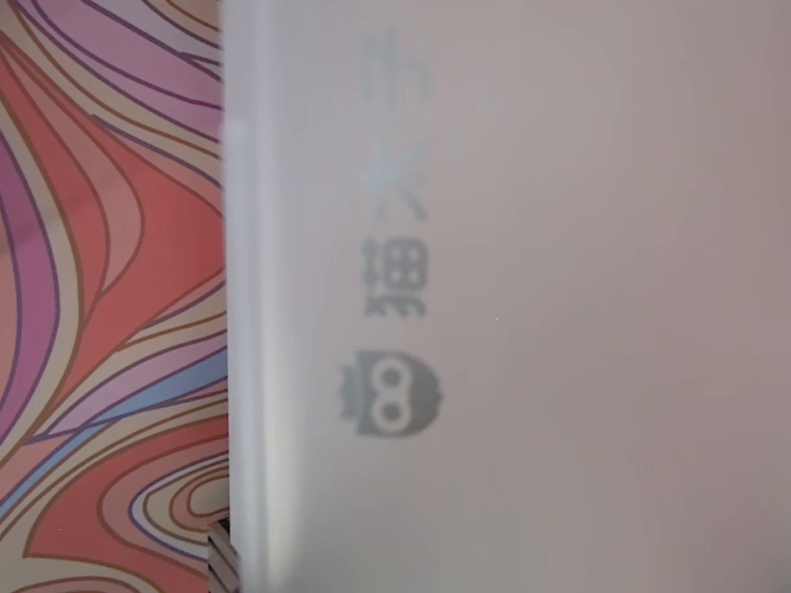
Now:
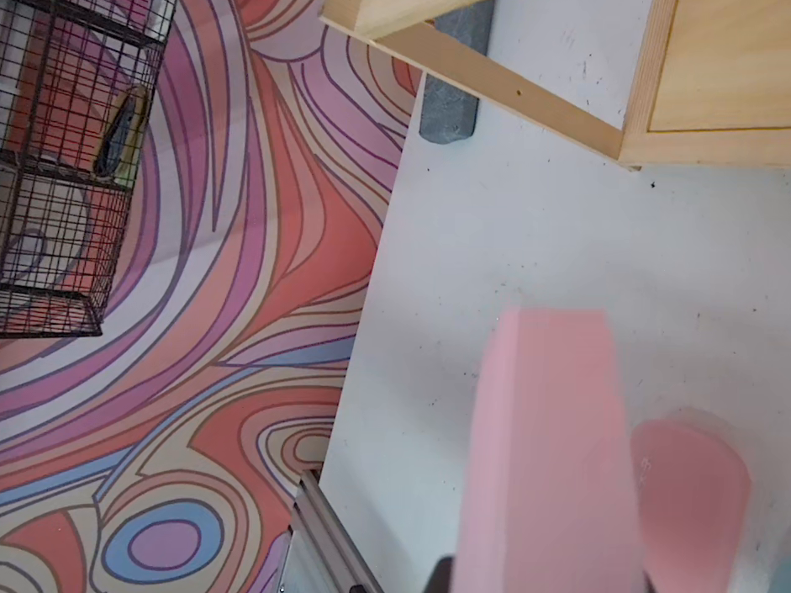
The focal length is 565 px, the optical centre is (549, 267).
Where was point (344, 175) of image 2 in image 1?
[150, 137]
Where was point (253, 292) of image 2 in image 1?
[57, 330]
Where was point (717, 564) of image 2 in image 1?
out of view
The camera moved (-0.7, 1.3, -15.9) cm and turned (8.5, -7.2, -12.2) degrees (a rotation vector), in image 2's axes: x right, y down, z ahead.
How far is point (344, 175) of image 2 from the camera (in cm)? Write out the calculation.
Match in image 1: (150, 137)
Lens distortion: small, but non-square pixels can throw off triangulation
Depth ≈ 70.8 cm
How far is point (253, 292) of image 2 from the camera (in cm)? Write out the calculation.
Match in image 1: (57, 330)
Lens distortion: small
With the camera's turn undone = (57, 330) rotated by (-8.5, 7.2, 12.2) degrees = (154, 315)
Disparity in x = 154 - 253 = -99 px
Pixels from centre = 154 - 549 = -395 px
Depth = (focal length · move right - pixels from centre · move ahead) / disparity = (565 · (-0.7) - (-395) · (-15.9)) / (-99) = (-395.5 - 6280.5) / (-99) = -6676 / (-99) = 67.4 cm
